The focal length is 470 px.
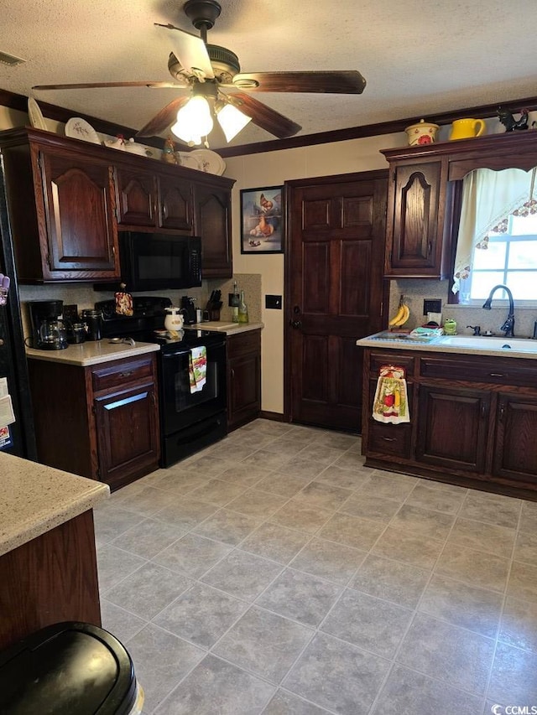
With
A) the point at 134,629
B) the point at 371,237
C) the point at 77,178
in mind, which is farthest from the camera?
the point at 371,237

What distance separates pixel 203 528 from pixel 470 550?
138cm

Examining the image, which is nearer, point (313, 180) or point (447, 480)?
point (447, 480)

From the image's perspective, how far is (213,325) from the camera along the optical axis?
4035mm

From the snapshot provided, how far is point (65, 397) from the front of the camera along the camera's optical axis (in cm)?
278

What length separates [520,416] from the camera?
2764 mm

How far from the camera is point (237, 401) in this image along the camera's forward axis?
13.4 feet

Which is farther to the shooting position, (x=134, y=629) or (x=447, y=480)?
(x=447, y=480)

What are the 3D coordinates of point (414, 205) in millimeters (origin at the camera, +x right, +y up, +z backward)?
(991, 1034, -3184)

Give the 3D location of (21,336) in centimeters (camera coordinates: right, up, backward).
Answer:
(-111, 9, -210)

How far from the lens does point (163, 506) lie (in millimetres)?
2785

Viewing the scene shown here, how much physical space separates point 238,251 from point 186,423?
5.67 ft

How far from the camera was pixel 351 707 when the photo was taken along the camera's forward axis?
1.52 meters

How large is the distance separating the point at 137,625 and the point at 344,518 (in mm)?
1240

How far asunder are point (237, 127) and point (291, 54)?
2.26 ft

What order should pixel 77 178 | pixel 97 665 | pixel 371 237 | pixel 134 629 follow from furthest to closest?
1. pixel 371 237
2. pixel 77 178
3. pixel 134 629
4. pixel 97 665

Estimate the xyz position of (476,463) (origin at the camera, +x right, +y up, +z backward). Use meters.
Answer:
(1.31, -0.67, -2.95)

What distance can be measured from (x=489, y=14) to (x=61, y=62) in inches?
81.4

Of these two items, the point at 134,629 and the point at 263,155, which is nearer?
the point at 134,629

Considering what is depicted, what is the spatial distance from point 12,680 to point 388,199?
3255 millimetres

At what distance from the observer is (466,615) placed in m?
1.91

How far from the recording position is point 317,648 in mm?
1757

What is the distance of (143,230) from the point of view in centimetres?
336
